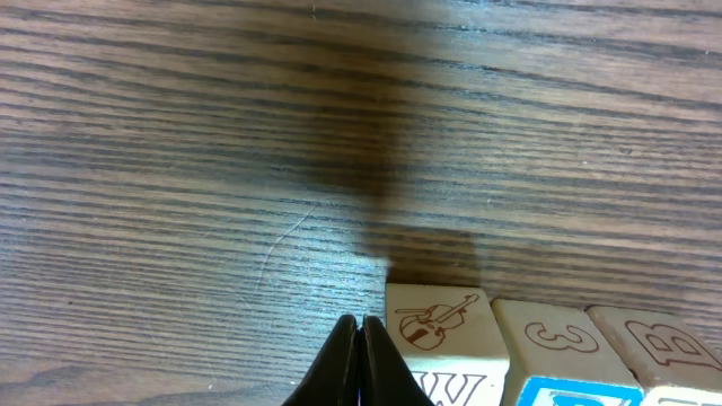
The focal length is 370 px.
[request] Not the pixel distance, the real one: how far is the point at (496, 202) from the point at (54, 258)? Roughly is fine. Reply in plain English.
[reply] roughly 6 inches
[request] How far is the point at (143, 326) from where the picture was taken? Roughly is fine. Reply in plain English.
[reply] Looks like 5 inches.
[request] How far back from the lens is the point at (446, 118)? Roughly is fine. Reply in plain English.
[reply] 4 inches from the camera.
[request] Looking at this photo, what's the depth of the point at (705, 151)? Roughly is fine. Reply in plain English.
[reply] 4 inches, roughly.
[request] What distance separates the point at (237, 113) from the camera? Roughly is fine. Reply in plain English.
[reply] 4 inches.
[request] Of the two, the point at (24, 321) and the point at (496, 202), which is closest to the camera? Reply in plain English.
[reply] That would be the point at (496, 202).
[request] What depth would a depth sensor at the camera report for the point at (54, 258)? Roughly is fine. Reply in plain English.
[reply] It's 5 inches away.
